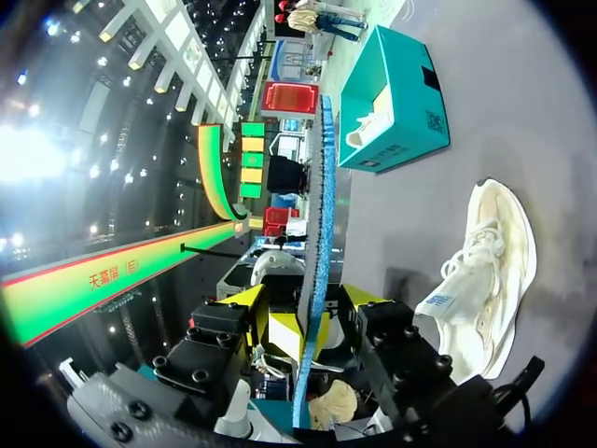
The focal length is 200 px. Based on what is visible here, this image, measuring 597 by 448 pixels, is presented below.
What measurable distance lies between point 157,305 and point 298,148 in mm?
8476

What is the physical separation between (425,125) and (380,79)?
34.6 centimetres

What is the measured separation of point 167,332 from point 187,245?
3.775 meters

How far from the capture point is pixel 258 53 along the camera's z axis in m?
7.251

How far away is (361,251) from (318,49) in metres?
6.964

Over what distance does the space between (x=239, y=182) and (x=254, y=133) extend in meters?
2.304

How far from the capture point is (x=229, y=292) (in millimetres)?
4926

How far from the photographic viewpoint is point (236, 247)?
8.580 metres

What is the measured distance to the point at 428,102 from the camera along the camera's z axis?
0.915 feet

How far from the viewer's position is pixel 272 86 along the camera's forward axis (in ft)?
23.171

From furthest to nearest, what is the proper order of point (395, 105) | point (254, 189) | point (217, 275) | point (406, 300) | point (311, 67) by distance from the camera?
1. point (254, 189)
2. point (217, 275)
3. point (311, 67)
4. point (406, 300)
5. point (395, 105)

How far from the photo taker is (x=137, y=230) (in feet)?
14.939

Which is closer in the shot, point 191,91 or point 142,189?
point 142,189

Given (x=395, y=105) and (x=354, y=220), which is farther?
(x=354, y=220)

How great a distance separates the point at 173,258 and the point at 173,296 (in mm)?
1576

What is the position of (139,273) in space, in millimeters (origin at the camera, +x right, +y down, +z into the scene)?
(-5135, 1870, 4441)

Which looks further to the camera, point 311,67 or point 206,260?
point 206,260

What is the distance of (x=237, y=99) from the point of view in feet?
25.954

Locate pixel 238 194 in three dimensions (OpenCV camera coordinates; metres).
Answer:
(-2.872, -0.895, 8.515)

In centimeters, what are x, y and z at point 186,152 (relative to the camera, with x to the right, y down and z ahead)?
(-452.6, -240.8, 647.4)

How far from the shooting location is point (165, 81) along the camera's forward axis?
4087 millimetres

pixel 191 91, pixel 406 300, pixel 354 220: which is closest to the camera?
pixel 406 300

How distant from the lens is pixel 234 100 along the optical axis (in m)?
7.812
